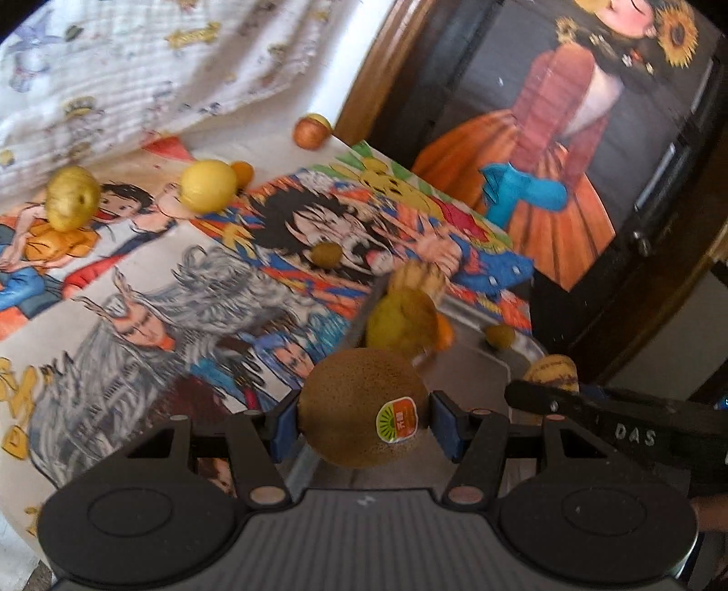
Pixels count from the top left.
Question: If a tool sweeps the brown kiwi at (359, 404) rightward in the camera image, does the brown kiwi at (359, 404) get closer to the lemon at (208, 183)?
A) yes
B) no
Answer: B

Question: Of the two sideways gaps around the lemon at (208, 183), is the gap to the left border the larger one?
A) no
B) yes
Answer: A

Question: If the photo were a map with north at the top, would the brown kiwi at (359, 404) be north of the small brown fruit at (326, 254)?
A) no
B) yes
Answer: A

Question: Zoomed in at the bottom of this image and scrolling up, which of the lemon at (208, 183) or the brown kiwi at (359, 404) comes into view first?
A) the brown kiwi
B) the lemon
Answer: A

